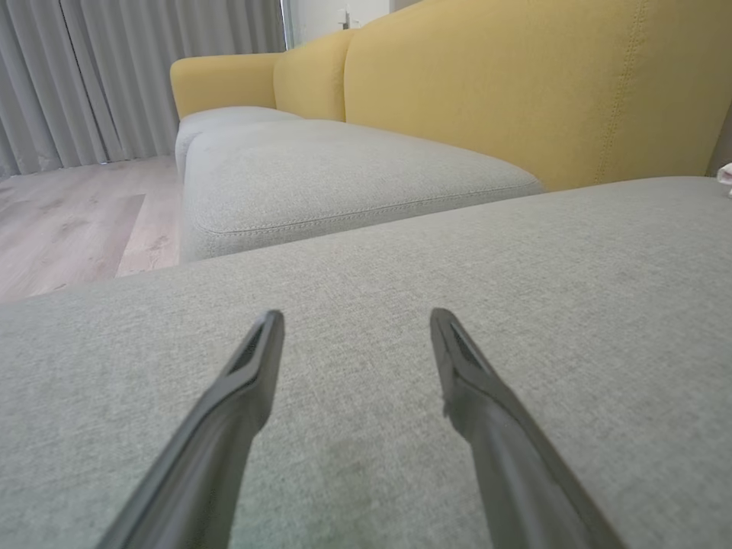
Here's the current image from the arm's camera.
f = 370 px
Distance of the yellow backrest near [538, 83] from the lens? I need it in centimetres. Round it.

64 centimetres

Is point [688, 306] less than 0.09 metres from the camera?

no

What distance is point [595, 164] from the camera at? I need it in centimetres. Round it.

60 centimetres

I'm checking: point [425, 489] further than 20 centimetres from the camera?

no

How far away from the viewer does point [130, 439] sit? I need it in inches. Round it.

4 inches

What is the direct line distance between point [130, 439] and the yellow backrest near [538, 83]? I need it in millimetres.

744 millimetres

